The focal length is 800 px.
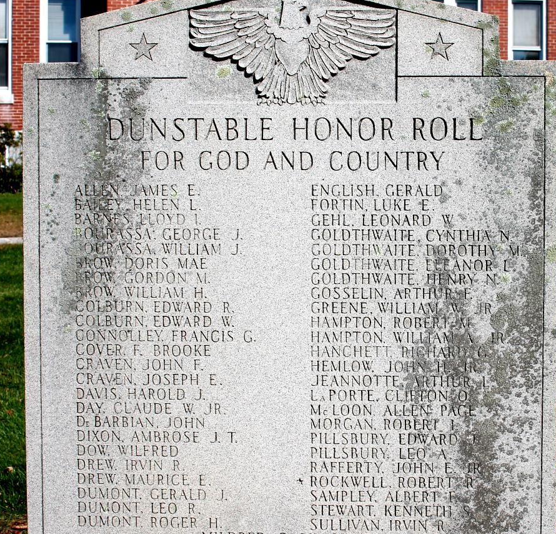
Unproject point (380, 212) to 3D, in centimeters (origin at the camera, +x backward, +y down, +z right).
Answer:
(-377, -26, 49)

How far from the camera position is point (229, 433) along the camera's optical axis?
151 inches

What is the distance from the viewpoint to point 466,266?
3.76 meters

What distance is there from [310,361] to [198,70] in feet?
4.87

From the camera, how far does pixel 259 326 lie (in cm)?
380

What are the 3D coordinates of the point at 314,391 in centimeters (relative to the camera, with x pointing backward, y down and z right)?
(-382, 60, 18)

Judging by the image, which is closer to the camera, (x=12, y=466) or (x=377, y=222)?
(x=377, y=222)

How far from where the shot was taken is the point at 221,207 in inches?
149

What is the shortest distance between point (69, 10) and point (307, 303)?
18303mm

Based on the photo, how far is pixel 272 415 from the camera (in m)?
3.82

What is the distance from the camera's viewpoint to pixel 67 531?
3908 millimetres

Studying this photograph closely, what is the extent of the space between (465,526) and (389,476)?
0.43 m

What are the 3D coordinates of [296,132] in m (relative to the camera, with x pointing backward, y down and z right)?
(-3.77, -0.63, 0.09)

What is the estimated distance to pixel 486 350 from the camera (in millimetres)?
3769

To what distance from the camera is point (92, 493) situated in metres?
3.90

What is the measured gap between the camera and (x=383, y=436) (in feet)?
12.5

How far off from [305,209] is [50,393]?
1.52 meters

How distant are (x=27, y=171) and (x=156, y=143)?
63 cm

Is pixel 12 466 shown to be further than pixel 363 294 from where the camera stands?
Yes

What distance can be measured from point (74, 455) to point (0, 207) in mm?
11467

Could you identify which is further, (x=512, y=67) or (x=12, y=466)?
(x=12, y=466)
